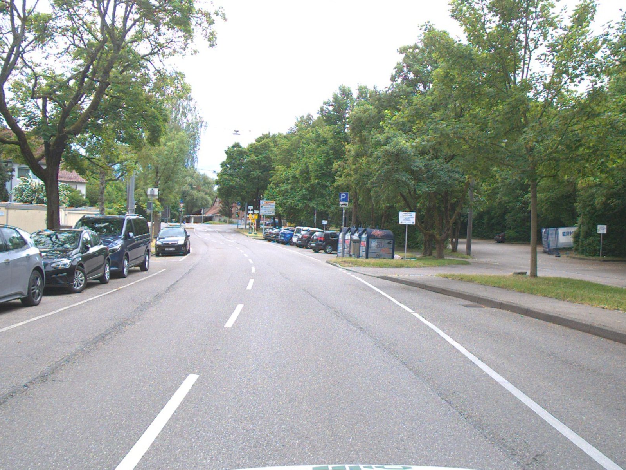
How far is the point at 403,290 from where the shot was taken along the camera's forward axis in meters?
16.4

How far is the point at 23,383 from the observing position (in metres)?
6.42

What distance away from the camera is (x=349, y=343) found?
28.8 ft

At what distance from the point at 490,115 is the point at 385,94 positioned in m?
15.1

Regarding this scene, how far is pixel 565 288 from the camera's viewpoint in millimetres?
14876

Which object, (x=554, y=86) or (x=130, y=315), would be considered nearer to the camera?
(x=130, y=315)

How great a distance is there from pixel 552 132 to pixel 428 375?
11.6 m

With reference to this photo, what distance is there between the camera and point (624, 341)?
9038mm

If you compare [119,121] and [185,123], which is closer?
[119,121]

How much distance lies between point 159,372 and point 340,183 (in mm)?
41798

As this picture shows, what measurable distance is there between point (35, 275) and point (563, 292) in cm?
1116

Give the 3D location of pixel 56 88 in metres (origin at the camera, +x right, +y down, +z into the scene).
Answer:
(-9.01, -4.90, 22.46)

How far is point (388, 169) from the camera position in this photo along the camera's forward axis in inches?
1084

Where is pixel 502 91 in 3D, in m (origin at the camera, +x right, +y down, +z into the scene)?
(5.77, -4.16, 19.04)

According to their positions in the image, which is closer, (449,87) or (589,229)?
(449,87)

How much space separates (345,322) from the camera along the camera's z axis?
424 inches

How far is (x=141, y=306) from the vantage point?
41.5 ft

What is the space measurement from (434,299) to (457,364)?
23.1ft

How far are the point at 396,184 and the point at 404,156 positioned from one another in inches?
48.1

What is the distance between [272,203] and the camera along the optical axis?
73654 millimetres

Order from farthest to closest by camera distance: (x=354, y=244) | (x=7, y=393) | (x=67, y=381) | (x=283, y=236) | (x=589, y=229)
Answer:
(x=283, y=236) → (x=589, y=229) → (x=354, y=244) → (x=67, y=381) → (x=7, y=393)

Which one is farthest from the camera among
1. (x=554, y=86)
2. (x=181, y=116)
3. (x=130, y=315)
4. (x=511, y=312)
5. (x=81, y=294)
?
(x=181, y=116)

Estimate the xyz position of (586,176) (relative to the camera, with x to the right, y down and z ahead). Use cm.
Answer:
(772, -158, 1763)
